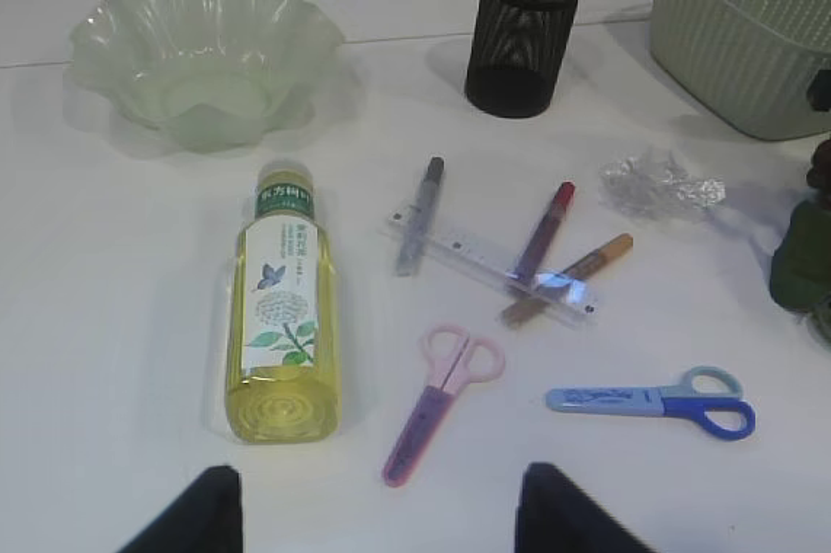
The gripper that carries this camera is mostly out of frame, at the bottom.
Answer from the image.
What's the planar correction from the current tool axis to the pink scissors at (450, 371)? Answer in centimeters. 4.8 cm right, 11.1 cm down
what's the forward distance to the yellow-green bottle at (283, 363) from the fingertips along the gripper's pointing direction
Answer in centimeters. roughly 23.7 cm
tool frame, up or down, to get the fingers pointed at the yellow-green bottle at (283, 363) down
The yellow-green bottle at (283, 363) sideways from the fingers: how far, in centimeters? 4.7 cm left
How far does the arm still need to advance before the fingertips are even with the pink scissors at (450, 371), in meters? roughly 0.307 m
